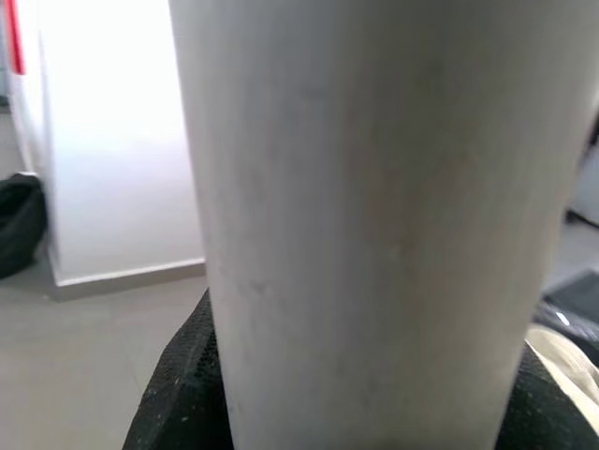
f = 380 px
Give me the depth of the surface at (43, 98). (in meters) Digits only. 0.966
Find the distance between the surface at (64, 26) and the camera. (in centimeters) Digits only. 89.2
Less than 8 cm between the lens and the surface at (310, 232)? Yes.
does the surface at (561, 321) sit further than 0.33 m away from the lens Yes.
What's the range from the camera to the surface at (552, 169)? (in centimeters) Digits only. 4.7
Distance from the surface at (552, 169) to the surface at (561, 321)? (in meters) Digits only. 0.464
